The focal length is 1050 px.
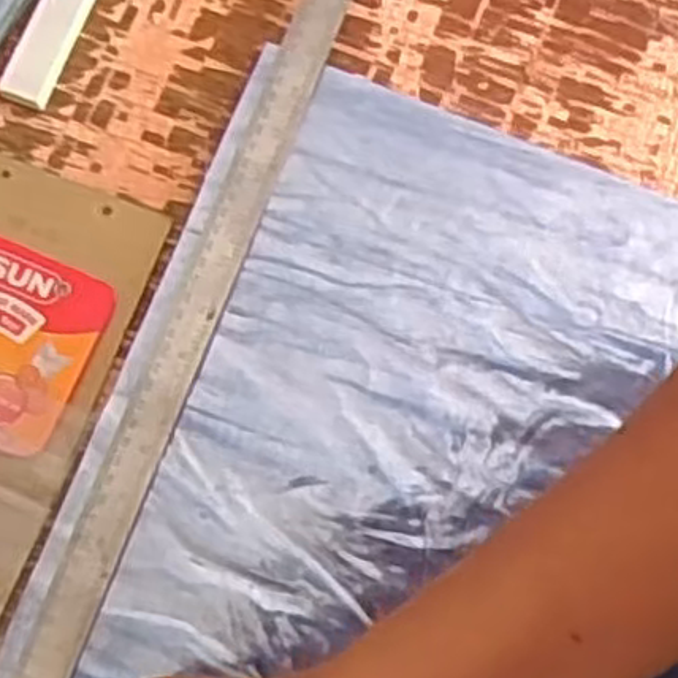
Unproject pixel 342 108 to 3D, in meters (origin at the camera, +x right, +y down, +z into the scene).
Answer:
(0.002, -0.122, 0.568)

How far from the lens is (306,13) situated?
1.904 ft

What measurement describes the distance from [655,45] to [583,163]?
88 millimetres

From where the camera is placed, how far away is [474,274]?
547 mm

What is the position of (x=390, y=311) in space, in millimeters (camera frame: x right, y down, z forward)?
(27, -14, 543)

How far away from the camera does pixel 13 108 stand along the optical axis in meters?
0.58

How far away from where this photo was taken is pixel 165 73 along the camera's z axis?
0.59 m

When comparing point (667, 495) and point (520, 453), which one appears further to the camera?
point (520, 453)

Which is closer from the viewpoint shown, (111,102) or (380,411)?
(380,411)

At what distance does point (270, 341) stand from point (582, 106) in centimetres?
21.7

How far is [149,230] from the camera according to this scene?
56.3cm

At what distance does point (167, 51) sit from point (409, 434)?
9.92 inches

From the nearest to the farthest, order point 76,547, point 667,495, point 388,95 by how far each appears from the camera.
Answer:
point 667,495 → point 76,547 → point 388,95

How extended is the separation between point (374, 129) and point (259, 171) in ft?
0.22

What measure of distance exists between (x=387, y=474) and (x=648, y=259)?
17.7 cm

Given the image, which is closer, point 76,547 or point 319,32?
point 76,547

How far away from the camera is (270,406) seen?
52.7cm

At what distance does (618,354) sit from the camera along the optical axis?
1.762 feet

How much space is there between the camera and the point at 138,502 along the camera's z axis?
1.688 feet

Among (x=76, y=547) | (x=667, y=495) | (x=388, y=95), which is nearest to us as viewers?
(x=667, y=495)

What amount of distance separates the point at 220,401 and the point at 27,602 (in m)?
0.13

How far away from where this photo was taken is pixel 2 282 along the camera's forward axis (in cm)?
54.6

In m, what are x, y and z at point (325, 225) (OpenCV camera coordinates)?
(-0.007, -0.059, 0.553)
